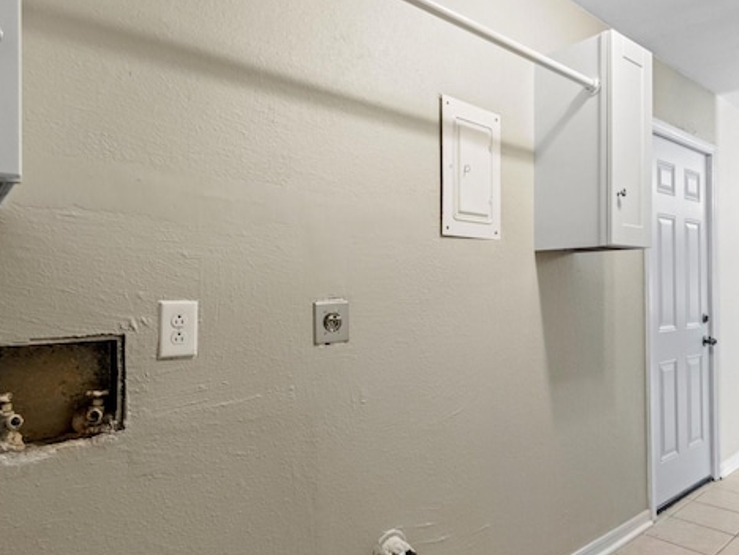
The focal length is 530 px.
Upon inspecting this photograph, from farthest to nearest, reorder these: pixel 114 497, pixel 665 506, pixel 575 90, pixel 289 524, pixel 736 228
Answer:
1. pixel 736 228
2. pixel 665 506
3. pixel 575 90
4. pixel 289 524
5. pixel 114 497

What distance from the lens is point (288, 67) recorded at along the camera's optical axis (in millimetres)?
1425

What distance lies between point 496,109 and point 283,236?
39.6 inches

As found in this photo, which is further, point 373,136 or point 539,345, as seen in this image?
point 539,345

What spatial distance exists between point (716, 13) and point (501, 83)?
124 centimetres

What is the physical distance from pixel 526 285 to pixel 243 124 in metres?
1.24

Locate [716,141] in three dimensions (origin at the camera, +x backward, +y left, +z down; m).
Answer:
(-3.28, -2.25, -0.88)

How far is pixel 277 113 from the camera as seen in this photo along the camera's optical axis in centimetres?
141

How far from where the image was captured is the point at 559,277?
7.19 ft

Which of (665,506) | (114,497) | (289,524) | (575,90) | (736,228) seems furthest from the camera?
(736,228)

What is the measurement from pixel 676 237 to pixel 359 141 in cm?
231

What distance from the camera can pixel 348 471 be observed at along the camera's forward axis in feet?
5.08

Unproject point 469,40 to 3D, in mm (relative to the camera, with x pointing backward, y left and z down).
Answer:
(-1843, -358, -838)

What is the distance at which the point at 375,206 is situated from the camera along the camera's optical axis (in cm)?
160

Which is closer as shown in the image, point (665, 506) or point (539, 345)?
point (539, 345)

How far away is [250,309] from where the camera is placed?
137 cm

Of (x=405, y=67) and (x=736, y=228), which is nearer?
(x=405, y=67)

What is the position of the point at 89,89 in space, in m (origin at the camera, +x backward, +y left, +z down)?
(-1.15, 0.58, -0.40)

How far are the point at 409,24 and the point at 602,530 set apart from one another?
2.32 meters

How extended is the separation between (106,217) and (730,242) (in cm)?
372

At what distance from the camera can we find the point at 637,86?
1.94 meters

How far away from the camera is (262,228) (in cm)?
139

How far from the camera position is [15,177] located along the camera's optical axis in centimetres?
80
